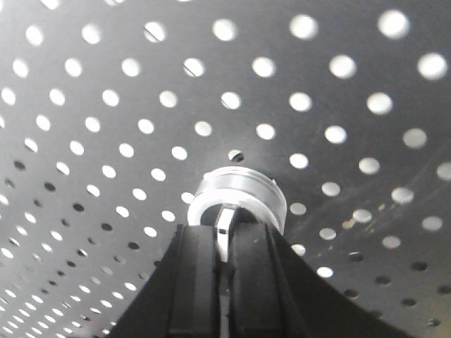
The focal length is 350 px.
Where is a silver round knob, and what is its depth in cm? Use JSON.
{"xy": [244, 192], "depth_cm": 12.2}
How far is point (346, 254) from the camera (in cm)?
14.9
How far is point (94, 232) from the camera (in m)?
0.183
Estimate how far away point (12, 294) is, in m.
0.244
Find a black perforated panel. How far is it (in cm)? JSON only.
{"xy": [106, 105], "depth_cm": 13.7}
